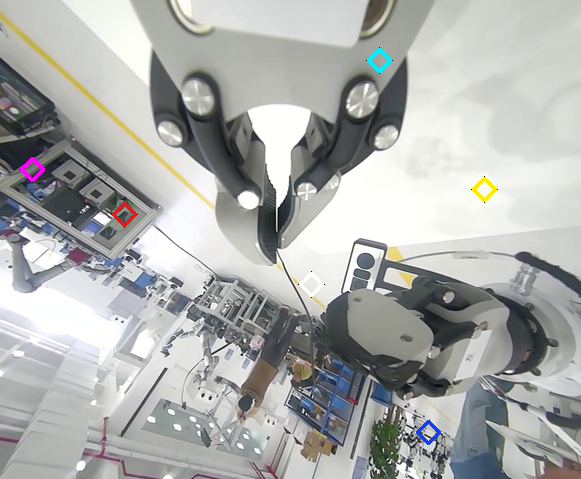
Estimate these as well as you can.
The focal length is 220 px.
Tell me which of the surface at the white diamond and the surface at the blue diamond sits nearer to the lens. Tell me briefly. I'd say the surface at the white diamond.
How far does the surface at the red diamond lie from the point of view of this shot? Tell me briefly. Roughly 280 centimetres.
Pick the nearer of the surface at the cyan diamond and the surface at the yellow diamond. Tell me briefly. The surface at the cyan diamond, it seems.
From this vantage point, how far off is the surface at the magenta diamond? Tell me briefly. 225 centimetres, roughly.
